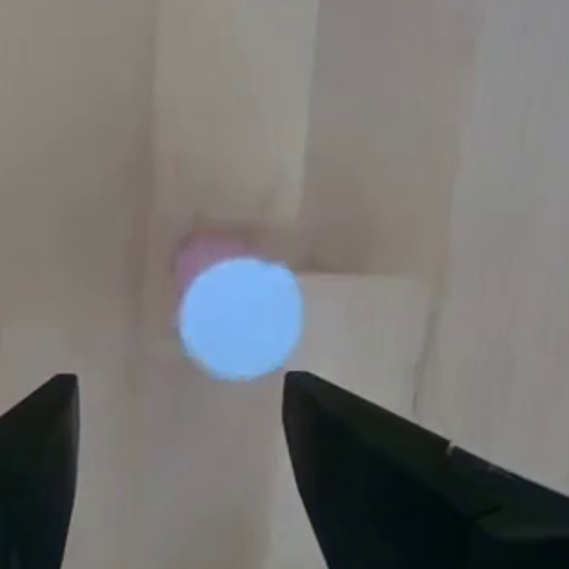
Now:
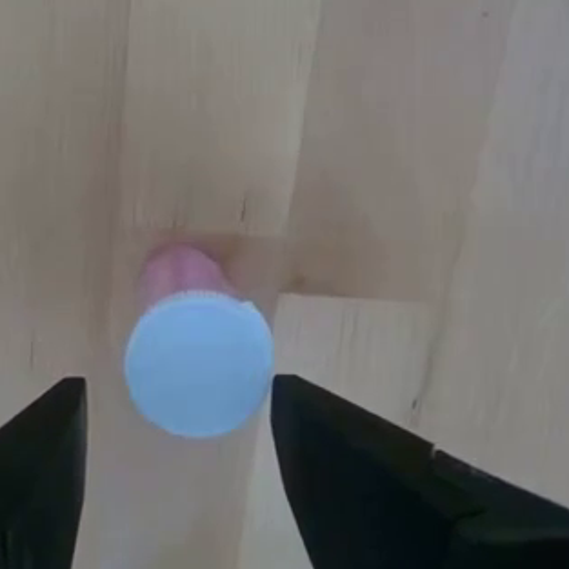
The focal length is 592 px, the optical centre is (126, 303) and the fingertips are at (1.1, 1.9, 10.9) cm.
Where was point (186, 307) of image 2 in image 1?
[230, 268]
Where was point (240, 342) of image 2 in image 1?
[278, 299]
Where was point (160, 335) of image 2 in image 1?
[211, 294]
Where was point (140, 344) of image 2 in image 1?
[193, 307]
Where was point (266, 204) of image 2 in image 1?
[280, 191]
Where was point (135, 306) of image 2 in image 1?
[175, 285]
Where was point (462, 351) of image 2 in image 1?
[457, 319]
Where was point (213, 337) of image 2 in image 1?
[255, 293]
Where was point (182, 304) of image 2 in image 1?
[226, 267]
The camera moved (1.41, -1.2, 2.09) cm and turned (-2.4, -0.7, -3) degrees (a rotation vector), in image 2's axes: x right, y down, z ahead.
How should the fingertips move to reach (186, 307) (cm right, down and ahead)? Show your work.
Match in image 1: (230, 268)
Lens distortion: small
With the camera's turn undone = (230, 268) rotated by (2.4, 0.7, 3) degrees = (240, 249)
Shift in y = 249 - 307 = -58 px
Pixels from centre = 249 - 303 = -54 px
Depth = (focal length * move down - pixels from centre * move ahead) / shift = (592 * (-1.2) - (-54) * 2.09) / (-58) = (-710.4 - (-112.86)) / (-58) = -597.54 / (-58) = 10.3 cm
Right of the camera = (x - centre x) * depth / focal length = (186 - 126) * 10.3 / 592 = 1.0 cm
Down from the camera = (y - centre y) * depth / focal length = (307 - 303) * 10.3 / 592 = 0.1 cm
Offset = (right, down, depth) - fingertips = (1.0, 0.1, 10.3) - (1.1, 1.9, 10.9) = (-0.1, -1.8, -0.6) cm
Between the fingers? no
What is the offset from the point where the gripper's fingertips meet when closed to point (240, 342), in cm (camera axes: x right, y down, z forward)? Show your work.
Match in image 1: (278, 299)
Lens distortion: small
With the camera's turn undone = (278, 299) rotated by (2.4, 0.7, 3) degrees = (287, 282)
Shift in y = 282 - 342 = -60 px
Pixels from centre = 282 - 303 = -21 px
Depth = (focal length * move down - pixels from centre * move ahead) / shift = (592 * (-1.2) - (-21) * 2.09) / (-60) = (-710.4 - (-43.89)) / (-60) = -666.51 / (-60) = 11.1 cm
Right of the camera = (x - centre x) * depth / focal length = (240 - 126) * 11.1 / 592 = 2.1 cm
Down from the camera = (y - centre y) * depth / focal length = (342 - 303) * 11.1 / 592 = 0.7 cm
Offset = (right, down, depth) - fingertips = (2.1, 0.7, 11.1) - (1.1, 1.9, 10.9) = (1.0, -1.2, 0.2) cm
Between the fingers? maybe
